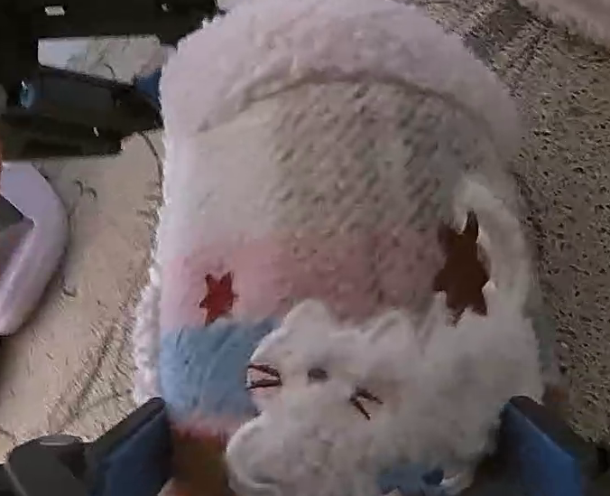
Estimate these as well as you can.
[request] Of the striped slipper seen at (336, 255) and the point at (522, 437), which lies nearer to the camera?
A) the point at (522, 437)
B) the striped slipper seen at (336, 255)
[reply] A) the point at (522, 437)
[request] Of the point at (576, 276) and the point at (89, 0), which lies nearer to the camera?
A) the point at (576, 276)
B) the point at (89, 0)
[reply] B) the point at (89, 0)
[request] Of the point at (572, 326) and the point at (135, 191), which lies nearer to the camera?
A) the point at (135, 191)
B) the point at (572, 326)
[reply] B) the point at (572, 326)
[request] Is the point at (323, 418) more than 300 millimetres from where the picture was taken?
A) No
B) Yes
[reply] A) No
